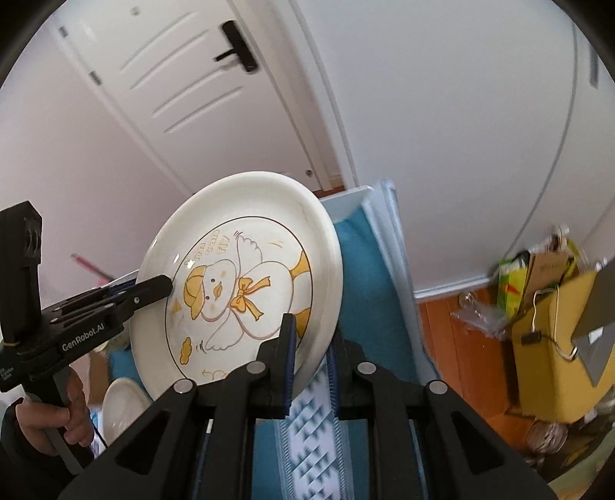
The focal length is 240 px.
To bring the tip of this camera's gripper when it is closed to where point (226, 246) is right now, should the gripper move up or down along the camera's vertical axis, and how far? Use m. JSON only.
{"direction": "up", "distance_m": 0.046}

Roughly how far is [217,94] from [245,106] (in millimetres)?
153

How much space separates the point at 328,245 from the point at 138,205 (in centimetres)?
125.7

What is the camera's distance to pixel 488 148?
0.329 m

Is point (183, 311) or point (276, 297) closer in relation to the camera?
point (276, 297)

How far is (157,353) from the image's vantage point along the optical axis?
0.500ft

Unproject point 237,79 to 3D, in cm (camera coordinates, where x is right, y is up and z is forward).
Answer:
(-30.4, 80.4, 79.9)

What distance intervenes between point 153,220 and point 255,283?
123.6cm

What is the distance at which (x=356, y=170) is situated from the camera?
1.310 ft

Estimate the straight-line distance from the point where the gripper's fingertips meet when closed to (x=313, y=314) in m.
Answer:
0.014

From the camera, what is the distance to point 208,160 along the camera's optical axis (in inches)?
45.61

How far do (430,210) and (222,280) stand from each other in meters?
0.486

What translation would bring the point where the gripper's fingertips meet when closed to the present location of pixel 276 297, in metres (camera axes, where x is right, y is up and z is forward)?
(-0.018, 0.014, 0.009)

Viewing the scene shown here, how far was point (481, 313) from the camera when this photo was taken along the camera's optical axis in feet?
2.394

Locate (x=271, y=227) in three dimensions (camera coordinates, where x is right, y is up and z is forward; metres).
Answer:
(-0.023, 0.021, 0.155)

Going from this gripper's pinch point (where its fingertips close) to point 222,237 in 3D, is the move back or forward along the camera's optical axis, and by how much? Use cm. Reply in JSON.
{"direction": "forward", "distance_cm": 4.4}

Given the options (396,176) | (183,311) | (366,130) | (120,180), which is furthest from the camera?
(120,180)

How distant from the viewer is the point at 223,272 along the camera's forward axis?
16.3cm

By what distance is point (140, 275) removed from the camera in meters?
0.173

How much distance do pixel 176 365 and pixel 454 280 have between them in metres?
0.955

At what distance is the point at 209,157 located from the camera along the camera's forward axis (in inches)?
45.11

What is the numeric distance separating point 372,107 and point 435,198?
256 millimetres

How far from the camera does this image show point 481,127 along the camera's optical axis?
294 millimetres

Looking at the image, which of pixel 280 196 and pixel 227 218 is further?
pixel 227 218

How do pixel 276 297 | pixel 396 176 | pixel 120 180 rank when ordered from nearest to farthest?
1. pixel 276 297
2. pixel 396 176
3. pixel 120 180

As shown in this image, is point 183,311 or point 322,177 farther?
point 322,177

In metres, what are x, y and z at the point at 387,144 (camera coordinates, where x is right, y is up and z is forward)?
(0.138, 0.195, 0.351)
